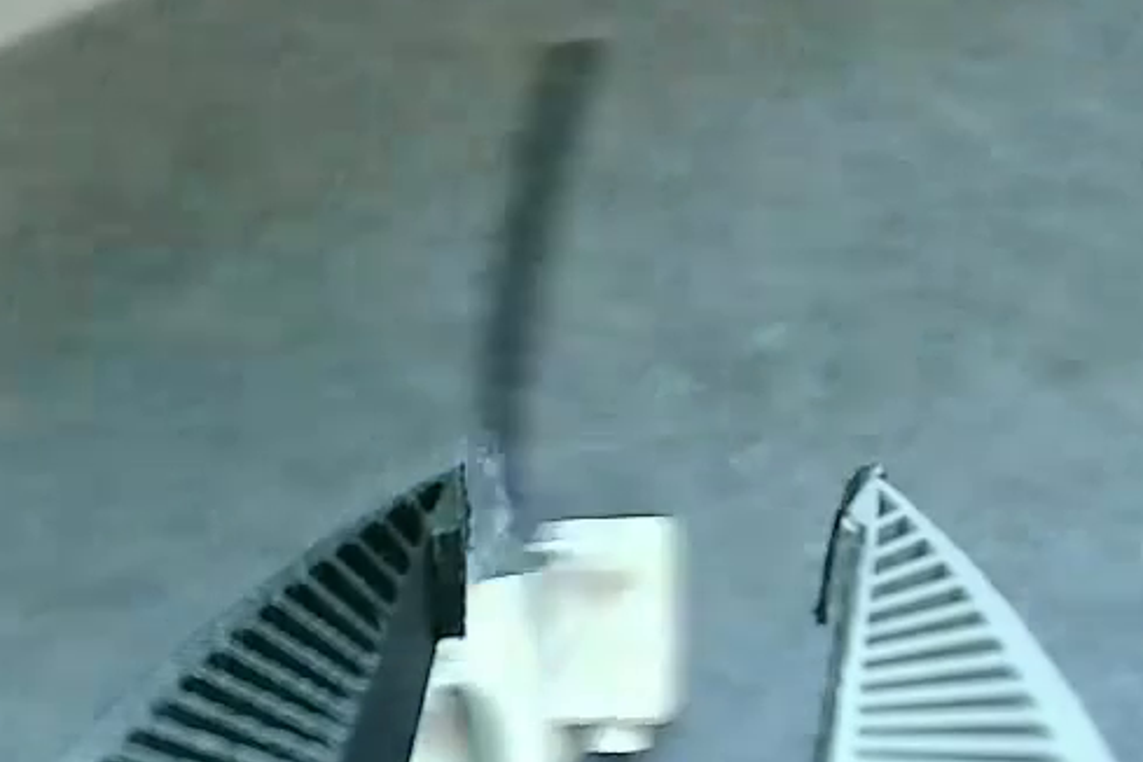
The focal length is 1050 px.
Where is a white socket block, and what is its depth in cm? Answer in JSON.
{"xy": [611, 580], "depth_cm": 26.2}
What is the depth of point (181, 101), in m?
0.373
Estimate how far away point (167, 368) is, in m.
0.350
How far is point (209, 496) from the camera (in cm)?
33.3
